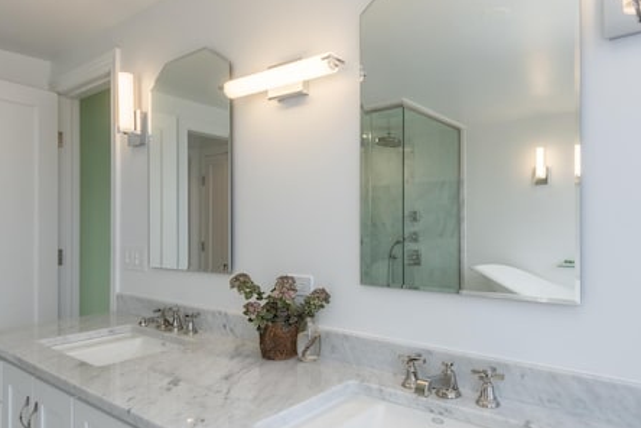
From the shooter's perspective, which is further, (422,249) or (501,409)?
(422,249)

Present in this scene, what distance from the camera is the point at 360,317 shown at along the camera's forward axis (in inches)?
55.2

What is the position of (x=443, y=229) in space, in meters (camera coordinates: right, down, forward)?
(0.34, 0.04, 1.22)

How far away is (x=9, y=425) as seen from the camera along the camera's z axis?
1.68 meters

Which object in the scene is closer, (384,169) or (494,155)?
(494,155)

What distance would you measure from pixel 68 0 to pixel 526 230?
2261 millimetres

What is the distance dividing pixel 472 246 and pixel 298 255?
66 cm

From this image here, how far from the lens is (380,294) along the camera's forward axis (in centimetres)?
135

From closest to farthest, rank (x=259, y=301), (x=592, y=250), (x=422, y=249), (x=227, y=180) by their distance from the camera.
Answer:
(x=592, y=250)
(x=422, y=249)
(x=259, y=301)
(x=227, y=180)

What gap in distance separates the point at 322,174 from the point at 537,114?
710mm

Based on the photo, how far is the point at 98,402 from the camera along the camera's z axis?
3.98ft

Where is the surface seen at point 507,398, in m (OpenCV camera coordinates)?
(0.46, 0.45, 1.05)

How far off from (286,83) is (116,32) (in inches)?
54.5

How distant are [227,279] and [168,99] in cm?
90

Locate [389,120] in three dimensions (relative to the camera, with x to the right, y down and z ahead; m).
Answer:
(0.21, -0.28, 1.37)

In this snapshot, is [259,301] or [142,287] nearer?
[259,301]

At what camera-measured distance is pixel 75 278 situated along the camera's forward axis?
10.1ft

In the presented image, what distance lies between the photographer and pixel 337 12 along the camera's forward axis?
150 cm

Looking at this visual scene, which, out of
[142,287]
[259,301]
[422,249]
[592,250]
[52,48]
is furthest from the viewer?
[52,48]

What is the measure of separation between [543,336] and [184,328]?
1.41m

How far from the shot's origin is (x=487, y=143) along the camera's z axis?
113 cm

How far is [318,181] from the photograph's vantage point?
5.06 ft

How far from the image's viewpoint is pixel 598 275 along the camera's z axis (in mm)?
954
